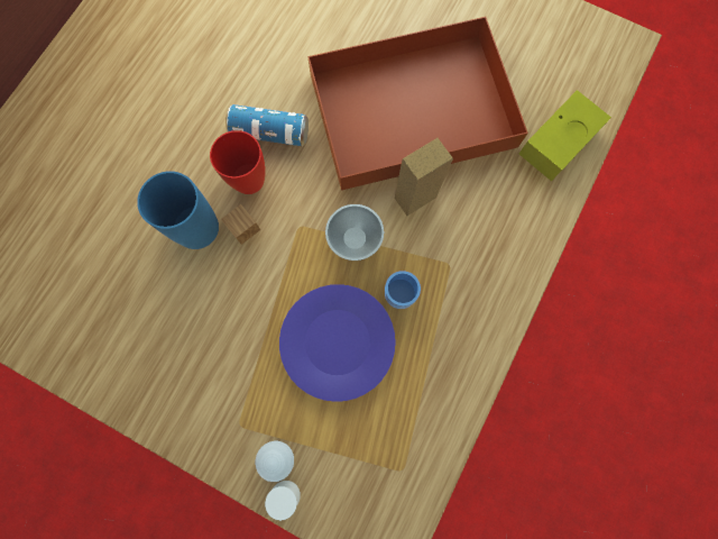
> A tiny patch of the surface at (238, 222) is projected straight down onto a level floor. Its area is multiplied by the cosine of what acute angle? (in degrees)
~0 deg.
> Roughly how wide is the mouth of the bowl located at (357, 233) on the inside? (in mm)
~88 millimetres.
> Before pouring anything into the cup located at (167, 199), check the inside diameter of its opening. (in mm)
~81 millimetres.
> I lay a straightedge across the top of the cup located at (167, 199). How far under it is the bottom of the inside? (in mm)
~129 millimetres.
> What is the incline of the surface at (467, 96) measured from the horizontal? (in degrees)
~0 deg.
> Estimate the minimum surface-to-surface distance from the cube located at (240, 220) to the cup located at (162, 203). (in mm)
~10 millimetres.
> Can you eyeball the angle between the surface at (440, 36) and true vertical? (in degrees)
~0 deg.
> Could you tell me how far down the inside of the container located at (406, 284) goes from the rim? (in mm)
~40 millimetres.
